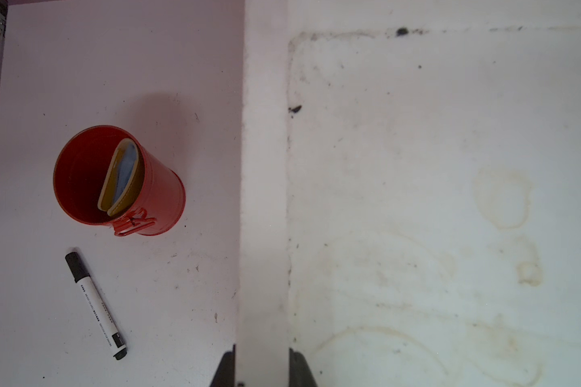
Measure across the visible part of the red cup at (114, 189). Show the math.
Physical span: about 8.8 cm
Edge pixels: (85, 223), (148, 152)
Span in pixels = sqrt((148 - 85)^2 + (223 - 152)^2) = 95 px
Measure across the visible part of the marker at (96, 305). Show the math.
Physical span: about 14.8 cm
Edge pixels: (69, 253), (123, 357)
Span in pixels = sqrt((123 - 69)^2 + (357 - 253)^2) = 117 px
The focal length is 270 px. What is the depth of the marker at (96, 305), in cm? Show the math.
Depth = focal length * physical span / span in pixels = 270 * 14.8 / 117 = 34.2 cm
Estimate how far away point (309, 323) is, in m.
0.122
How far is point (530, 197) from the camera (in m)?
0.120
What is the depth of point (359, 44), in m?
0.132
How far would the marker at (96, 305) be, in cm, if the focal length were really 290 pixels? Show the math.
Depth = focal length * physical span / span in pixels = 290 * 14.8 / 117 = 36.7 cm
